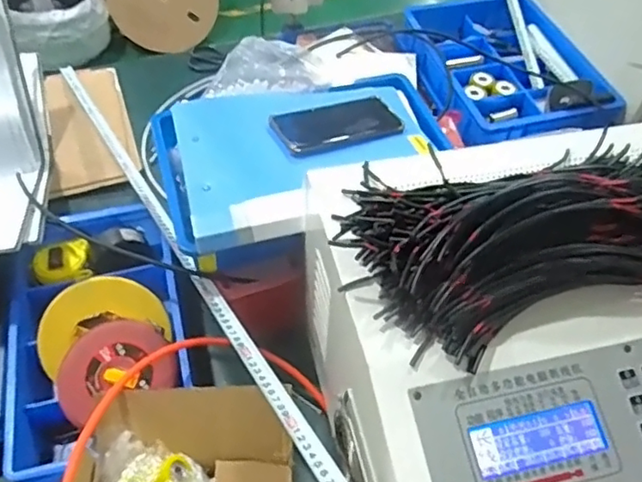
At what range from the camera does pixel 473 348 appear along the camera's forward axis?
445 millimetres

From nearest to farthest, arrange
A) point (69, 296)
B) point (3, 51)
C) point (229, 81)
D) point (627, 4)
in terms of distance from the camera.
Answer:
1. point (69, 296)
2. point (229, 81)
3. point (3, 51)
4. point (627, 4)

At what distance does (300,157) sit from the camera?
0.72 m

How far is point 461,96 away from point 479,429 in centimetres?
72.9

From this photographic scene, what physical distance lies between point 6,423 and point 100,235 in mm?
263

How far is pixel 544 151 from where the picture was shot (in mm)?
607

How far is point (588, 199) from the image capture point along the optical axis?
1.567ft

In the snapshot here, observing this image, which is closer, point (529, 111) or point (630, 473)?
point (630, 473)

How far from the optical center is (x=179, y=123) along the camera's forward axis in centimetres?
76.3

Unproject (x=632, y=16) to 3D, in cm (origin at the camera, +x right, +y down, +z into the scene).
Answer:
(63.3, -45.5, 119.9)

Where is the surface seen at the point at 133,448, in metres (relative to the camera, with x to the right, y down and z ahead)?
(-0.177, 0.195, 0.564)

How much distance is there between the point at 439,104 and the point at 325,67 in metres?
0.23

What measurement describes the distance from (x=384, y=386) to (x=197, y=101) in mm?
502

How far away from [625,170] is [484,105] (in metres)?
0.57

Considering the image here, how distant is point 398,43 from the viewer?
1197 mm

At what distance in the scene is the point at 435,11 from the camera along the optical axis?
1.20m

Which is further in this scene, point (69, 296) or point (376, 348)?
point (69, 296)

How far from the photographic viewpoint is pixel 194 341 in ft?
2.23

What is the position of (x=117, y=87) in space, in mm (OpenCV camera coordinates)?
(-385, -290, 1130)

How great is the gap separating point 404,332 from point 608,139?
0.31 m

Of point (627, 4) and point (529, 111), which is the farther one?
point (627, 4)

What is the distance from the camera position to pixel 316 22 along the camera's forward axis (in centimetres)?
125.2

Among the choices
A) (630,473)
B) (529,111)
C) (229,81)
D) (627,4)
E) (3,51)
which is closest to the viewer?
(630,473)
